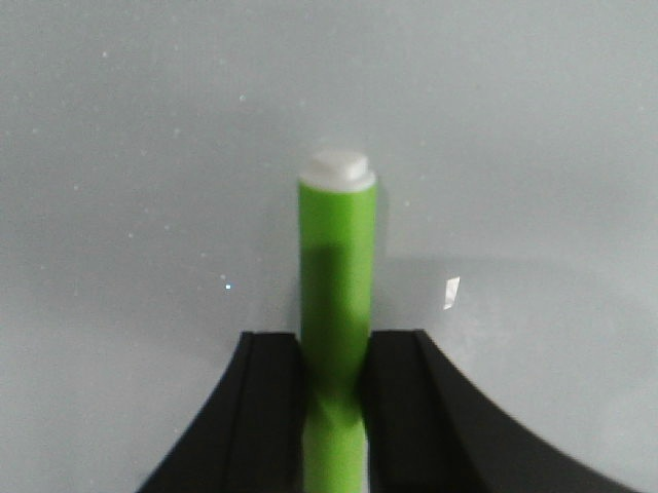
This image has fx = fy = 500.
In the real scene, the surface at (358,198) and the surface at (170,174) are separated by 4.4 cm, point to point.
Looking at the surface at (170,174) and the surface at (248,413), what sits nearer the lens is the surface at (248,413).
Relative to the camera, the surface at (185,66) sits at a depth of 10.1 cm.
A string stretched from the surface at (495,49) to the surface at (625,178) would measure 4.0 cm.
